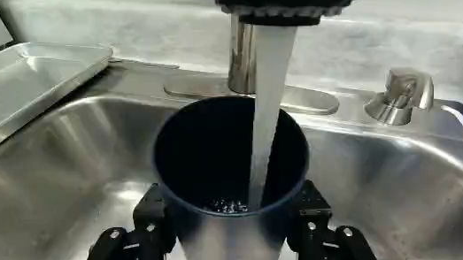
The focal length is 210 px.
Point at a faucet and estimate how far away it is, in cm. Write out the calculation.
Pixel: (409, 91)
Edge pixels: (386, 123), (421, 73)
Apparent size = √((421 − 386)² + (123 − 73)²) = 61 px
Actual size ≈ 6.8 cm
Distance from the camera = focal length × actual size / apparent size = 210 × 6.8 / 61 = 23.4 cm
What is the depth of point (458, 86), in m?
0.311
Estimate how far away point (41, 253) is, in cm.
30.3
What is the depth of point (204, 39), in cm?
36.1
